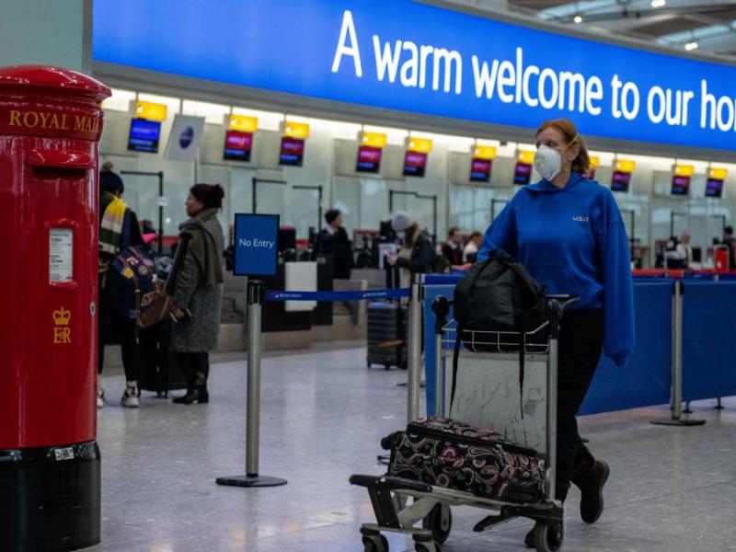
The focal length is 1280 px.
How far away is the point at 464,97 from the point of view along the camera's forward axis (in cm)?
1970

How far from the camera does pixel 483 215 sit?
2720cm

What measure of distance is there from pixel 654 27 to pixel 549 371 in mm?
34125

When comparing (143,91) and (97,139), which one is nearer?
(97,139)

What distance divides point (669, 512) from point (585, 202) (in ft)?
5.30

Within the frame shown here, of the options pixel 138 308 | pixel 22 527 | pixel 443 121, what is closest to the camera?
pixel 22 527

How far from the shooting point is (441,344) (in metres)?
5.51

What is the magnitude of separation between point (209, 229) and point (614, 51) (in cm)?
1370

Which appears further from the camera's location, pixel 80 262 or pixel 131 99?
pixel 131 99

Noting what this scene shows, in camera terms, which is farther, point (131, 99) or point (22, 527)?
point (131, 99)

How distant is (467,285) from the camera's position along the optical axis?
5.00 metres

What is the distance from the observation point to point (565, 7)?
33.9 m

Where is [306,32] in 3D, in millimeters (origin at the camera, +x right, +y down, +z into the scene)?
(-808, -3212, 16886)

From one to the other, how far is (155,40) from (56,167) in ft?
33.9

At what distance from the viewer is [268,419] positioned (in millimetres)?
9316

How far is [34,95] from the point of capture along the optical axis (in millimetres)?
4876

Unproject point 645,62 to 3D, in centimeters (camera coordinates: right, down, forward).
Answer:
(491, -378, 2267)

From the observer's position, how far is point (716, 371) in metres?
9.87

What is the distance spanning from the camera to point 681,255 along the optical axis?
2585cm

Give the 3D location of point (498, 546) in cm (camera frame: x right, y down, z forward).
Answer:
(53, 111, 524)

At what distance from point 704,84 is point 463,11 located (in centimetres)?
678

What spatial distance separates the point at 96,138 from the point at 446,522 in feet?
6.93

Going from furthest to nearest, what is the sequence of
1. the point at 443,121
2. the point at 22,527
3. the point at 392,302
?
the point at 443,121, the point at 392,302, the point at 22,527
